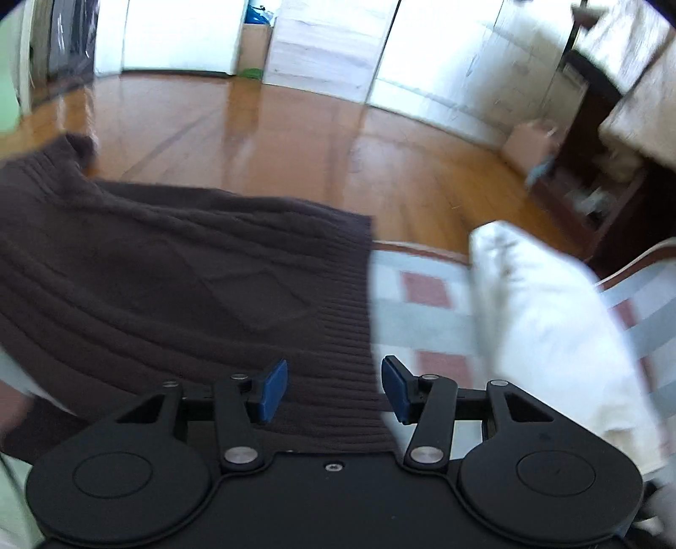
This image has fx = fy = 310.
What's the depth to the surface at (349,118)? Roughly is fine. 35 inches.
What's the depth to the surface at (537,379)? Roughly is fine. 10 inches.
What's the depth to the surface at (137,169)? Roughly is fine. 17 inches.
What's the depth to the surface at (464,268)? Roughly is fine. 17 inches.
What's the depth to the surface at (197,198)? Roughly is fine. 14 inches.
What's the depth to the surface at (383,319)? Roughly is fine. 13 inches.
